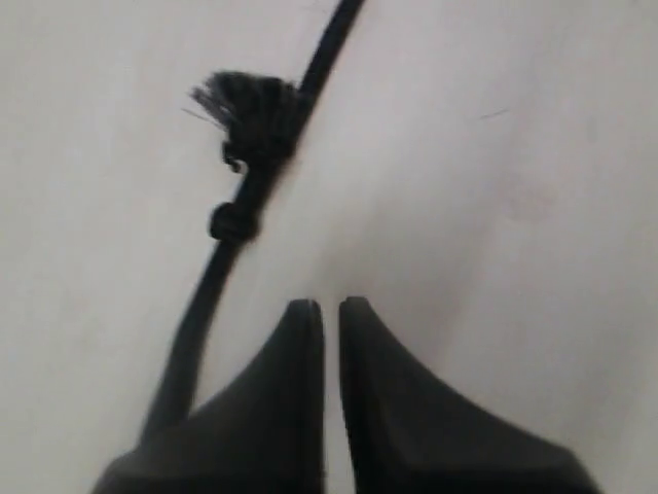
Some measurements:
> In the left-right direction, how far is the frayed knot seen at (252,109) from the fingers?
left by 3.2 centimetres
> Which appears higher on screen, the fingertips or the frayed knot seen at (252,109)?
the frayed knot seen at (252,109)
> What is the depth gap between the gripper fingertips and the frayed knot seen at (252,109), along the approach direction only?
approx. 10.7 centimetres
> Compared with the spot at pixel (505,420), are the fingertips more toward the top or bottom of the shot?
top
